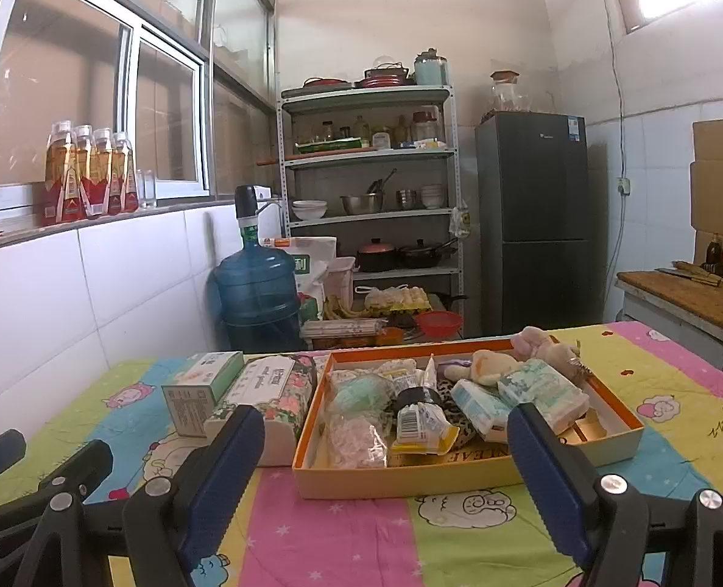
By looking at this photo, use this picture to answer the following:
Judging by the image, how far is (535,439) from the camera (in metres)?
0.088

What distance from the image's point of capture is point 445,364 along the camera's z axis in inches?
15.50

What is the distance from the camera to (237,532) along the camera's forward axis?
0.774ft

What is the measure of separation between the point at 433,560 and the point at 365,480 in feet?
0.271

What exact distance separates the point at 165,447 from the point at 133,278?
0.509m

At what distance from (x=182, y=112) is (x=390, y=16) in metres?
1.757

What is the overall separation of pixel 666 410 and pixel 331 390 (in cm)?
37.9

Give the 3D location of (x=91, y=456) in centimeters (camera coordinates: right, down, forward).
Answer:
(-12.6, 7.2, 12.7)

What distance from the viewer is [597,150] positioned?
183.4 centimetres

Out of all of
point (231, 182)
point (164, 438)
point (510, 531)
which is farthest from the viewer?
point (231, 182)

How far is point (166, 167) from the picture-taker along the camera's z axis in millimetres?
1047

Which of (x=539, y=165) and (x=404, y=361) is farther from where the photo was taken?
(x=539, y=165)

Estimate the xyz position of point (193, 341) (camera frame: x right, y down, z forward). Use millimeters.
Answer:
(-470, 129, 968)

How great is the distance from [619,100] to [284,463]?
2274 millimetres

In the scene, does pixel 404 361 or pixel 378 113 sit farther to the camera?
pixel 378 113

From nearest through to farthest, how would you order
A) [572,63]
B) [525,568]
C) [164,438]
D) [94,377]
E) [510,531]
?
[525,568], [510,531], [164,438], [94,377], [572,63]

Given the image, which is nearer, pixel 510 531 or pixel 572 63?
pixel 510 531

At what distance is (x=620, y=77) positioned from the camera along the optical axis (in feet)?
4.695

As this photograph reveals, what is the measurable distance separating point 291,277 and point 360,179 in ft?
4.448

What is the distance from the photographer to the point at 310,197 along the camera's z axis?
2.356 meters

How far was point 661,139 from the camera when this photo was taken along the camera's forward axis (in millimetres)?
1255

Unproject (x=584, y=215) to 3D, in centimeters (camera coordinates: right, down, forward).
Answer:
(124.9, -45.7, 181.3)

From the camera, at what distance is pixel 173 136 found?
1081mm
